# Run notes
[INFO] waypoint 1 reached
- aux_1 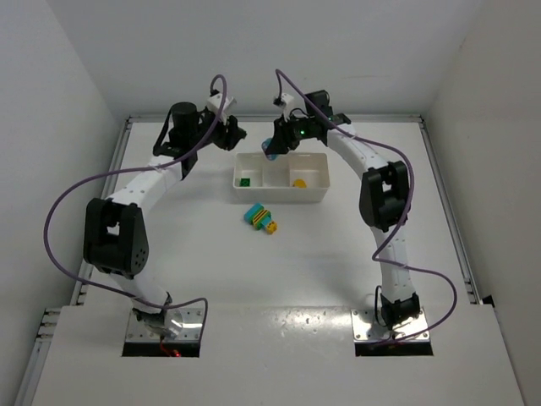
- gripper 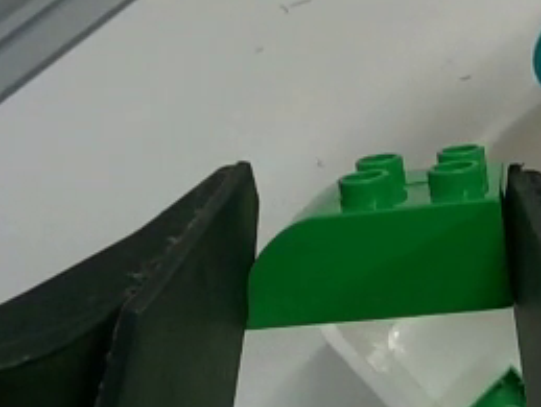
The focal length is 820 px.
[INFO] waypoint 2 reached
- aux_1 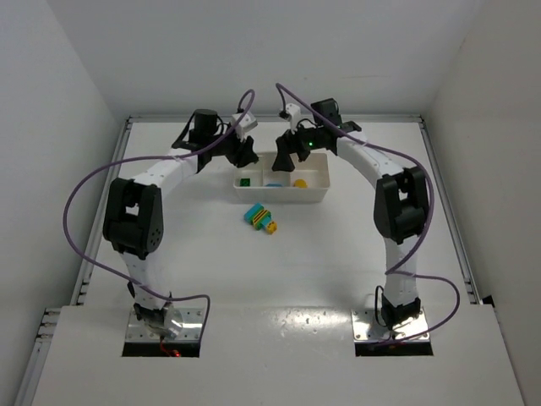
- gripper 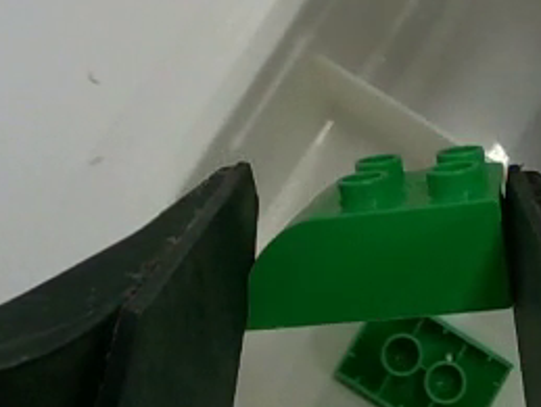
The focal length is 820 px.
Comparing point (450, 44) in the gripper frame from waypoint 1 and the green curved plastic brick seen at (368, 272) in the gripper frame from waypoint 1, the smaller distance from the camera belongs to the green curved plastic brick seen at (368, 272) in the gripper frame from waypoint 1.
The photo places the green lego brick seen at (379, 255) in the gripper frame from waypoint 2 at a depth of 133 millimetres.
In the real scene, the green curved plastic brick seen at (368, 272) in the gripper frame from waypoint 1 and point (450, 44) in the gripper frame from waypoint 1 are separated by 302 millimetres, point to point.
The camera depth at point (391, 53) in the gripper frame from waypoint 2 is 295 millimetres.
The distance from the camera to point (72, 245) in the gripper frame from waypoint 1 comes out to 424 millimetres.
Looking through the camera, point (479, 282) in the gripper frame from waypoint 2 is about 130 millimetres away.
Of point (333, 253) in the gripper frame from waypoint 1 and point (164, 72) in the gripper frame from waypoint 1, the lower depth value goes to point (333, 253) in the gripper frame from waypoint 1.
